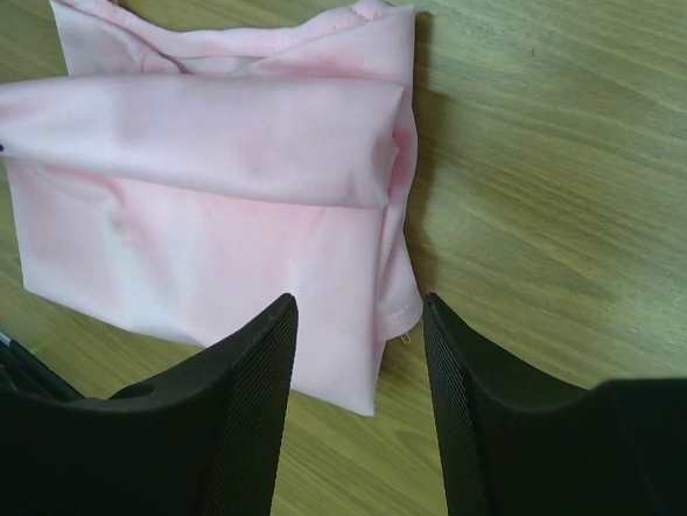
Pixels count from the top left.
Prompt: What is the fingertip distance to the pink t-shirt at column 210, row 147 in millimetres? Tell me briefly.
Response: Something like 101 millimeters.

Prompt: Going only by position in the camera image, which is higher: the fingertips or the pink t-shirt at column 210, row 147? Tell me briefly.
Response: In the camera image, the pink t-shirt at column 210, row 147 appears higher than the fingertips.

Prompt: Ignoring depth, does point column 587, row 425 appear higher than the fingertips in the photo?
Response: No.

